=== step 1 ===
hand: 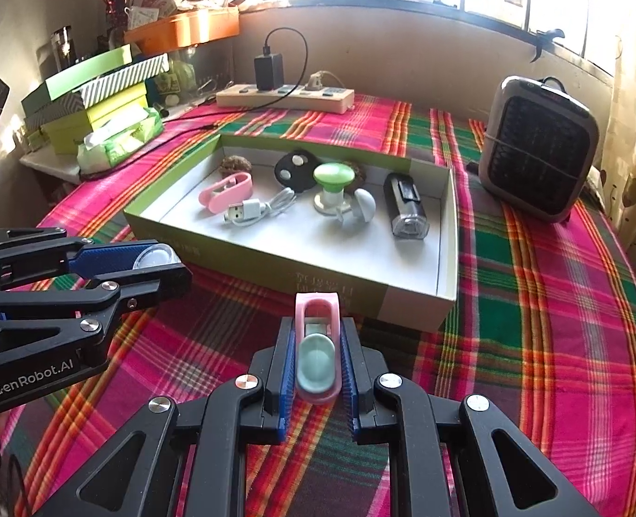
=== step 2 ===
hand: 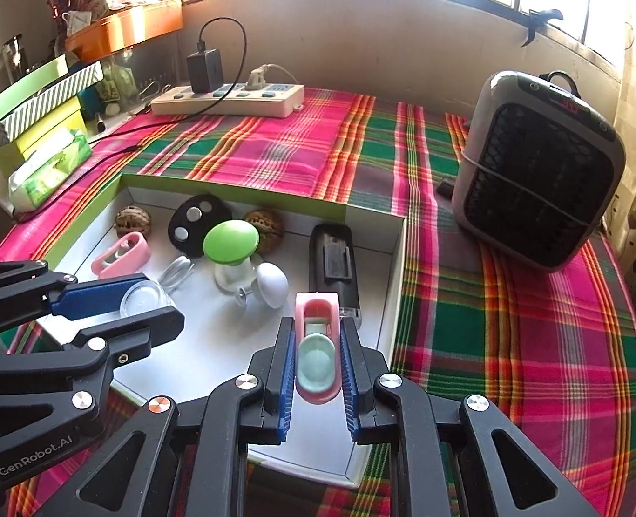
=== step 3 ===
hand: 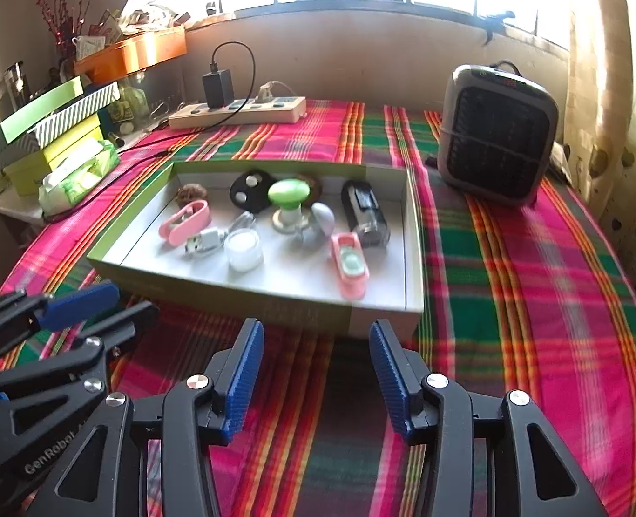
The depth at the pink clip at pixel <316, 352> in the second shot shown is 10.2 centimetres.
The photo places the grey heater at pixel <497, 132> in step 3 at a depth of 20.8 centimetres.
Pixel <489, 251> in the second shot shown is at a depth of 19.6 centimetres.
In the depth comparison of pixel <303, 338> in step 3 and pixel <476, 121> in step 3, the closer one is pixel <303, 338> in step 3.
